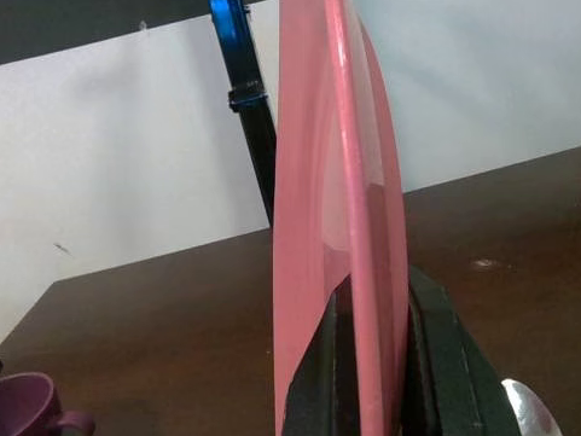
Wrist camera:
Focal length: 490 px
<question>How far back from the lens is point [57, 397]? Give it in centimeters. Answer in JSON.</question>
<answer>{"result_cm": 34.2}</answer>
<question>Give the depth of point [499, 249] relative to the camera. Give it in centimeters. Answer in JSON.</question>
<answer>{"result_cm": 48.0}</answer>
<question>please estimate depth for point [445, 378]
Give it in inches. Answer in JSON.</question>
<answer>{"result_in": 2.7}</answer>
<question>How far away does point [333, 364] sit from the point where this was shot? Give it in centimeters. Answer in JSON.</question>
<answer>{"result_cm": 7.4}</answer>
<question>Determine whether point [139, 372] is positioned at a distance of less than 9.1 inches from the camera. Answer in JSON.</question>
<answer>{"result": false}</answer>
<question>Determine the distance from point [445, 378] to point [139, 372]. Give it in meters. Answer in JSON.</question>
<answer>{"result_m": 0.434}</answer>
